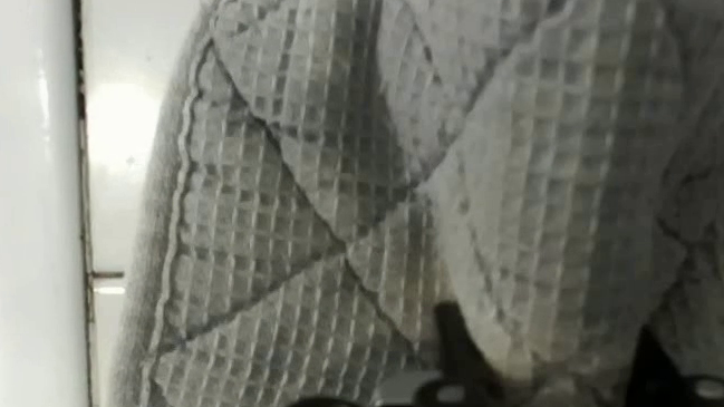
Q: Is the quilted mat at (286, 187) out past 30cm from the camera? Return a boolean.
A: False
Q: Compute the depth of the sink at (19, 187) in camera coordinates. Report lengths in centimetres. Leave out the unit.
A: 20.3
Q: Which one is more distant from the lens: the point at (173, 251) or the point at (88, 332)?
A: point at (88, 332)
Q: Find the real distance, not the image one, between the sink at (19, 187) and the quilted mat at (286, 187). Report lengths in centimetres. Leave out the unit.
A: 7.7
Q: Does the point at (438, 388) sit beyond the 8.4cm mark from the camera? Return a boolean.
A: True
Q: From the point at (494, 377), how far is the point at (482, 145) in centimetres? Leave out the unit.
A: 4.0
